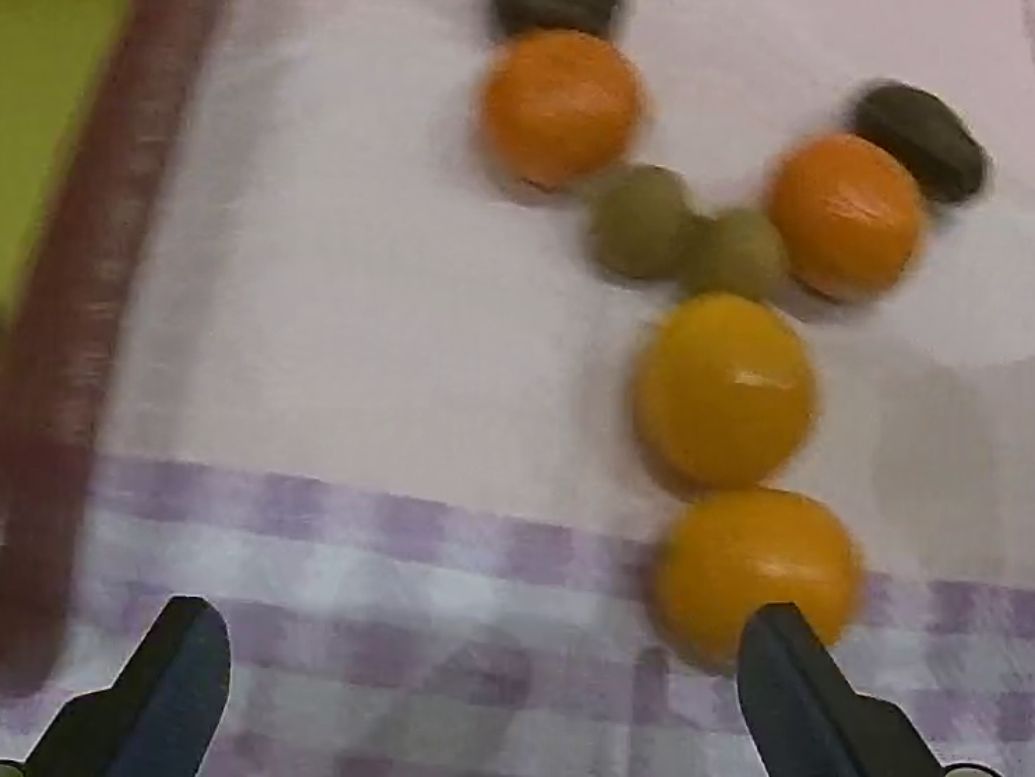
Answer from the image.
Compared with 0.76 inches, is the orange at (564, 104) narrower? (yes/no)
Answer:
no
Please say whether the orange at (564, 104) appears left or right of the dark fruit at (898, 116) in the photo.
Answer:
left
